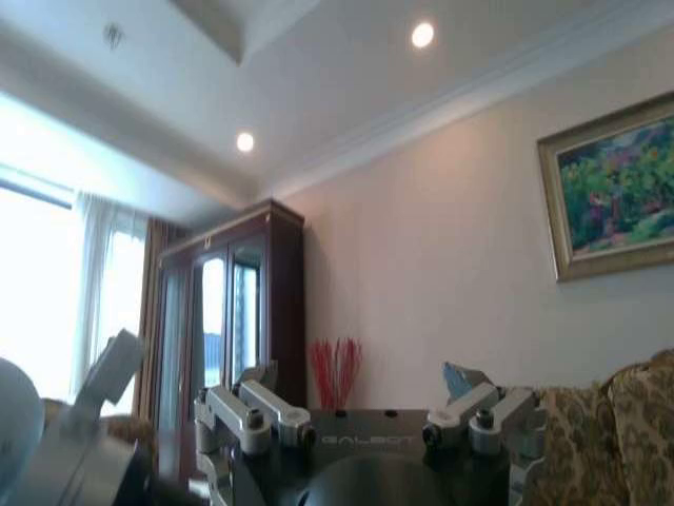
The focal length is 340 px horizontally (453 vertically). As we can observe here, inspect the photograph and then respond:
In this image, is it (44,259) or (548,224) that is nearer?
(548,224)

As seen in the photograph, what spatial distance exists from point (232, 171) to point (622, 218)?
292.9 centimetres

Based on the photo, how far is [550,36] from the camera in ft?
6.710

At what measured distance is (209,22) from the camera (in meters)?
1.957

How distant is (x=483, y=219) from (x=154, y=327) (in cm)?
311.3

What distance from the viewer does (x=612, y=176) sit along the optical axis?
1807mm

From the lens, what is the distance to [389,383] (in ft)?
7.531

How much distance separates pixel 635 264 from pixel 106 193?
3785mm

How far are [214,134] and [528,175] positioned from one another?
228.5 centimetres

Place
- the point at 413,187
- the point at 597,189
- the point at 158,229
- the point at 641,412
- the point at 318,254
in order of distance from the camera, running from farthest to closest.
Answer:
the point at 158,229, the point at 318,254, the point at 413,187, the point at 597,189, the point at 641,412

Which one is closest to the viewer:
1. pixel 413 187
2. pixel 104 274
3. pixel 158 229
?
pixel 413 187

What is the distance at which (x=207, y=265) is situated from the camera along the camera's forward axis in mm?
3046

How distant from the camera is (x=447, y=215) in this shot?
2.288 metres

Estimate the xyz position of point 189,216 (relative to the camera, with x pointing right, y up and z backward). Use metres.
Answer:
(-1.541, 0.329, -3.467)

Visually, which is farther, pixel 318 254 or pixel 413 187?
pixel 318 254

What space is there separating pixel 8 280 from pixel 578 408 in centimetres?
400.7

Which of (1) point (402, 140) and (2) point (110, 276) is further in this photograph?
(2) point (110, 276)

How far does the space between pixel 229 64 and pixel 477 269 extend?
1830 millimetres

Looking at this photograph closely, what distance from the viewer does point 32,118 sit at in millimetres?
2102

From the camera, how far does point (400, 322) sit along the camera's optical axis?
2324 mm

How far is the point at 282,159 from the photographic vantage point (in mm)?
3103

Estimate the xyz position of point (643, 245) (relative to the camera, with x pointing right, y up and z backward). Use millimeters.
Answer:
(1508, 55, -1692)

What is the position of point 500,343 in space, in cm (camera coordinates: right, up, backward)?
(92.2, -36.0, -197.0)
